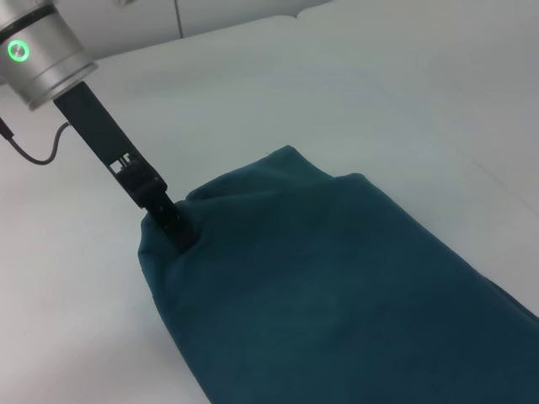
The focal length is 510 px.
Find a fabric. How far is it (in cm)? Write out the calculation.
Location: (312, 296)
Endpoints: (145, 275), (481, 275)
Apparent size = 481 − 145 = 336 px
Physical size ≈ 27.1 cm
Distance from the camera = focal length × physical size / apparent size = 510 × 27.1 / 336 = 41.1 cm
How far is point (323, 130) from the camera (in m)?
0.57
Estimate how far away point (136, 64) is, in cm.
70.3
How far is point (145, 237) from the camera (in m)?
0.45
